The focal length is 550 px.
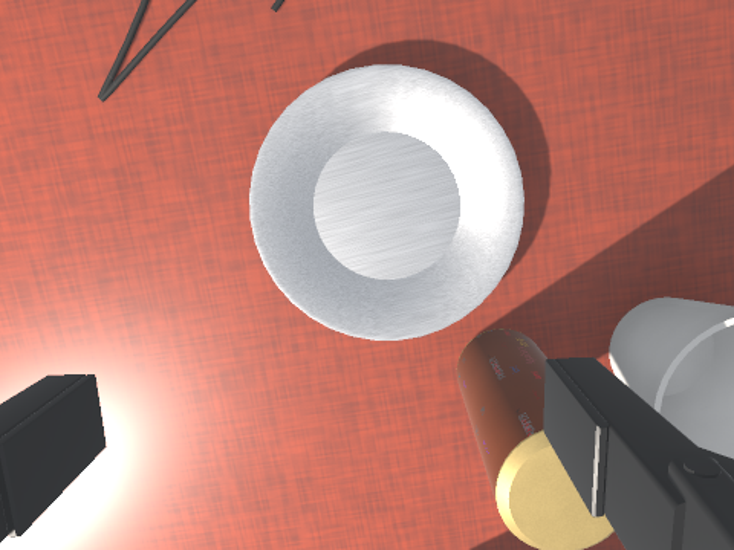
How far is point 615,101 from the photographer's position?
0.986 ft

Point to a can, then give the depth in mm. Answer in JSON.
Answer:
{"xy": [520, 443], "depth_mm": 203}

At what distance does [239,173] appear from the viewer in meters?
0.317

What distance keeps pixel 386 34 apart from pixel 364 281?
13.7cm

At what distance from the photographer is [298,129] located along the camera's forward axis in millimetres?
297

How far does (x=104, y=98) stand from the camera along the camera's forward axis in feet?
1.015

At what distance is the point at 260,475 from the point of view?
35.3cm

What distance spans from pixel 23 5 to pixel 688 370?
43.1cm

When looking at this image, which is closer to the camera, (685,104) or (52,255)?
(685,104)

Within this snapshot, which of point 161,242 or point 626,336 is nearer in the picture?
point 626,336

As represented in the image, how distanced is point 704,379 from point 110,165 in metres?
0.370

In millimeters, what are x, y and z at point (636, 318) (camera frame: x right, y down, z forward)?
(153, 25, 305)

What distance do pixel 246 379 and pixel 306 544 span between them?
0.391 feet

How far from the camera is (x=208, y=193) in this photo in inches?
12.60

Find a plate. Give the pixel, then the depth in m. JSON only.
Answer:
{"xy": [386, 202], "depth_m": 0.313}

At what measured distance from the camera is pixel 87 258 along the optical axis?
0.330 m

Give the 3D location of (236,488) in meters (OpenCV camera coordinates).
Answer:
(-0.083, 0.136, 0.356)

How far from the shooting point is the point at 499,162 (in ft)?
0.968
